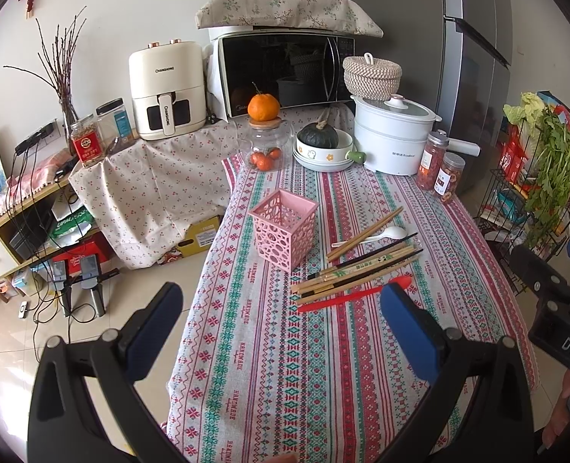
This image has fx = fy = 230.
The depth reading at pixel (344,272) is 35.8 cm.
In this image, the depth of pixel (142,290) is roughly 68.2 cm.
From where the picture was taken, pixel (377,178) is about 56.0 cm away.
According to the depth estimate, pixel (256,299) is 33.8 cm from the camera.
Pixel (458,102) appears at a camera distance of 50.6 cm.
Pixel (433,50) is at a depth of 46.2 cm.
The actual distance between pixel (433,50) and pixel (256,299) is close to 86.2 cm.
